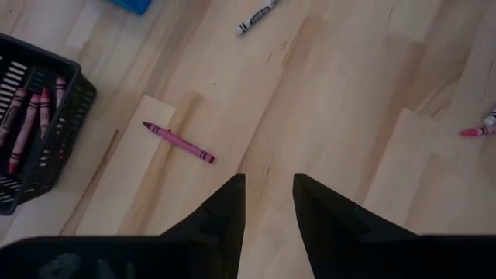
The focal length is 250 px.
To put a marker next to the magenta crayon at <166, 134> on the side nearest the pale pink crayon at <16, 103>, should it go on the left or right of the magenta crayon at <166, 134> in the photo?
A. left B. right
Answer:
A.
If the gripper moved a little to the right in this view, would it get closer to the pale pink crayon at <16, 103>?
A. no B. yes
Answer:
A.
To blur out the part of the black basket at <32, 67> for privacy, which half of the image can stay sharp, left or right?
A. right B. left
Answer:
A.
